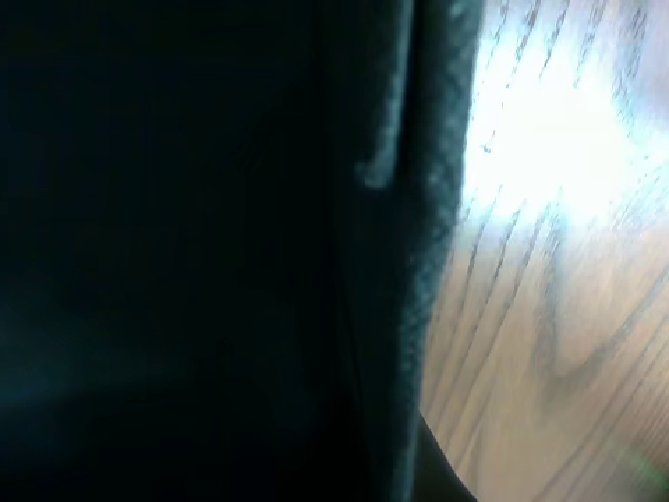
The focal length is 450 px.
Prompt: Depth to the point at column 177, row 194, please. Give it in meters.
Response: 0.11 meters

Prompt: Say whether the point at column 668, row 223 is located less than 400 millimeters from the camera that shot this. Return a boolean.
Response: true

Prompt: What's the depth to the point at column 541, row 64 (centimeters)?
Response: 12 centimeters

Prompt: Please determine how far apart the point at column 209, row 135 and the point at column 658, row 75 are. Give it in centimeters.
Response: 13 centimeters

